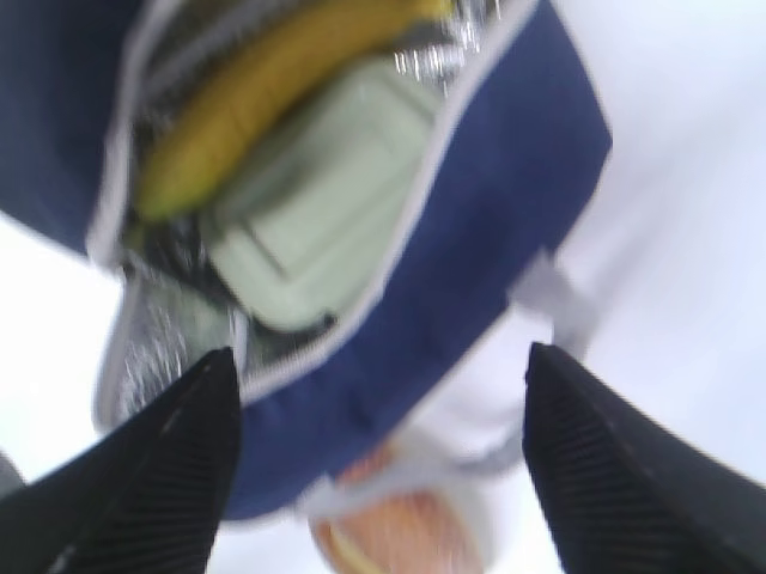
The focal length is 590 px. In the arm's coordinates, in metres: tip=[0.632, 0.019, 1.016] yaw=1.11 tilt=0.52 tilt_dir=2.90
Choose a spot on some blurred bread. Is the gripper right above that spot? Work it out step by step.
Blurred bread: pixel (407, 531)
Where the gripper would land: (410, 351)
Gap right in the image: about -0.005 m
Gap up in the image: about -0.089 m
Image right, in the arm's axes = (cos(yaw), sin(yaw)) = (cos(1.11), sin(1.11)) = (0.445, 0.896)
Image up, in the arm's axes = (-sin(yaw), cos(yaw)) = (-0.896, 0.445)
Move = gap right * image right + gap up * image up = -0.005 * (0.445, 0.896) + (-0.089) * (-0.896, 0.445) = (0.078, -0.044) m
Target = tip + move = (0.632, 0.019) + (0.078, -0.044) = (0.710, -0.025) m
Distance to move = sqrt(0.078^2 + (-0.044)^2) = 0.090 m
Lined up (within 0.02 m)? 0.090 >= 0.02, so no
